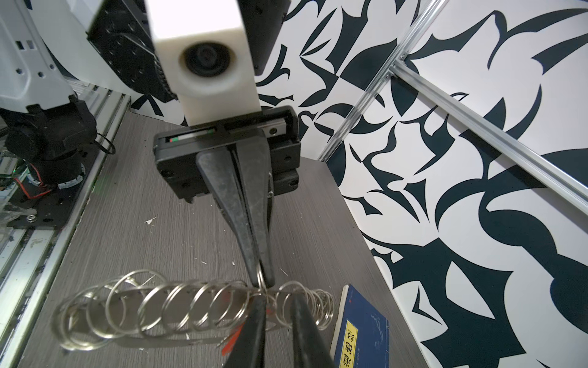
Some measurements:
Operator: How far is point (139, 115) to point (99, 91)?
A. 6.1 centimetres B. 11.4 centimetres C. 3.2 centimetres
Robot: B
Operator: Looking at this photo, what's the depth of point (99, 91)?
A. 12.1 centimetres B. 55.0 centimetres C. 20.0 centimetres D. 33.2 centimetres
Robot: B
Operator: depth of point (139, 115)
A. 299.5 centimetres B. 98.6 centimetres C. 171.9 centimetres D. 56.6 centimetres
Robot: D
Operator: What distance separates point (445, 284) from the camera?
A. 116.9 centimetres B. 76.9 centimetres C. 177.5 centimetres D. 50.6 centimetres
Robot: D
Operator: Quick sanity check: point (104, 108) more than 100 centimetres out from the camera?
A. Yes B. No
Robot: B
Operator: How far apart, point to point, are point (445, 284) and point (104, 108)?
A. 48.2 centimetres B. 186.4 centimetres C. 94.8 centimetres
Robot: C
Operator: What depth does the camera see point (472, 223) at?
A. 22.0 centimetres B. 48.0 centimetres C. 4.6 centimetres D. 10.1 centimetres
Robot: B
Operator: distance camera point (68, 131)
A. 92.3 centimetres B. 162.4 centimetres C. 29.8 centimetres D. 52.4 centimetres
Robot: C
